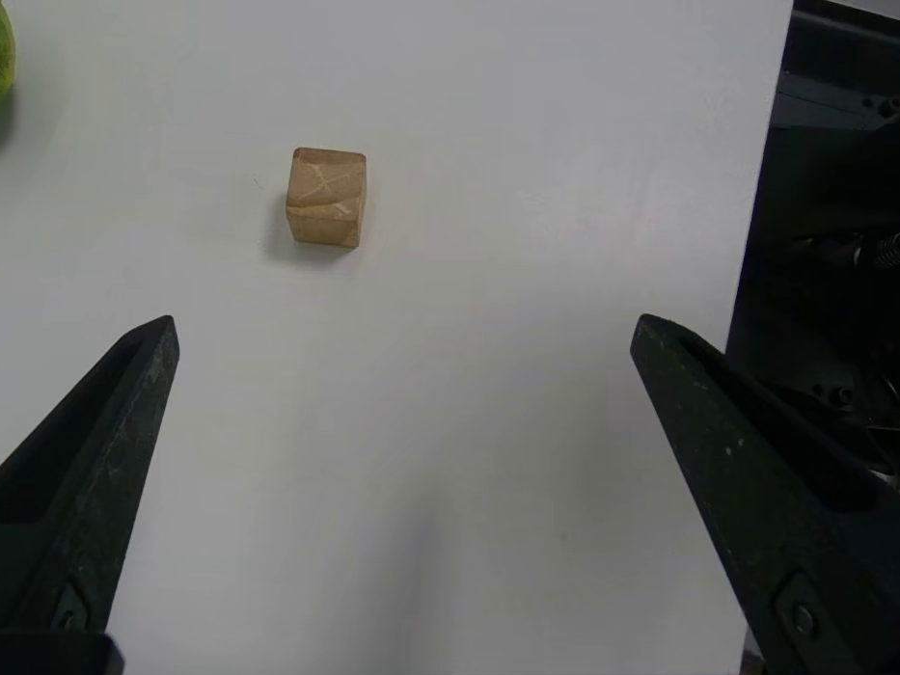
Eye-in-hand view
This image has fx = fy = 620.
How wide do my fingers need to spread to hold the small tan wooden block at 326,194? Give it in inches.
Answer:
It's about 1.0 in across.
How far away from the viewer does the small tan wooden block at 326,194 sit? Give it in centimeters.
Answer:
Somewhere near 21.1 cm.
